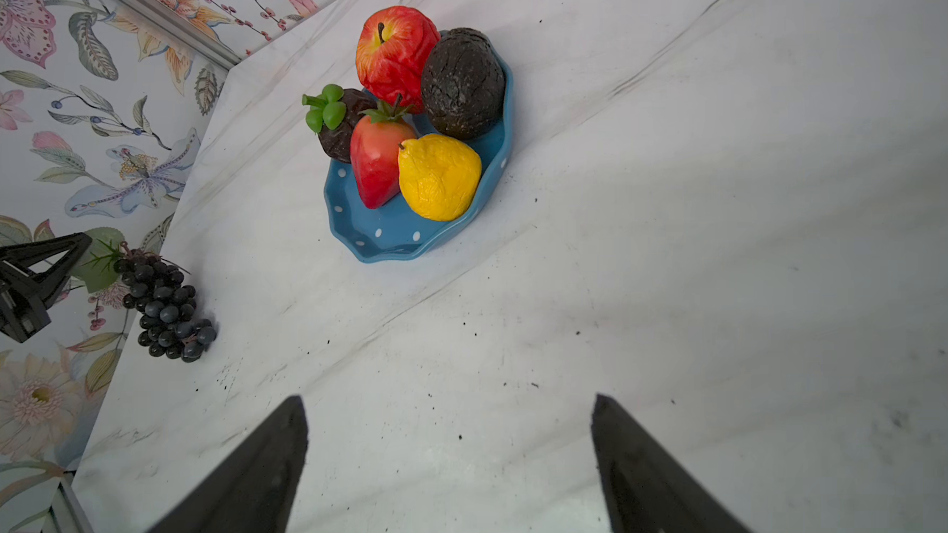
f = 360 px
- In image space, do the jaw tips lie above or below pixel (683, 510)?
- Above.
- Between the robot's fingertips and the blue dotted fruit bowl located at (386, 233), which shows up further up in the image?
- The blue dotted fruit bowl located at (386, 233).
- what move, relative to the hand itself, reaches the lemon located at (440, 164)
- Left 0.7 cm, up 1.5 cm and forward 15.7 cm.
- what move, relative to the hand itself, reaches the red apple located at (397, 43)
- Left 3.9 cm, up 7.7 cm and forward 22.7 cm.
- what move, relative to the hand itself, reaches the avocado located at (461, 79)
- Right 0.7 cm, up 6.0 cm and forward 17.7 cm.
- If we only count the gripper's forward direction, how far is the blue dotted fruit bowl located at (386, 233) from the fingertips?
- 20.0 cm.
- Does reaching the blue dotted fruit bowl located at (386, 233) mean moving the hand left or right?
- Left.
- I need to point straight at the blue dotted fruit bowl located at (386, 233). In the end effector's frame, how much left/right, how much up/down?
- Left 5.3 cm and down 5.6 cm.
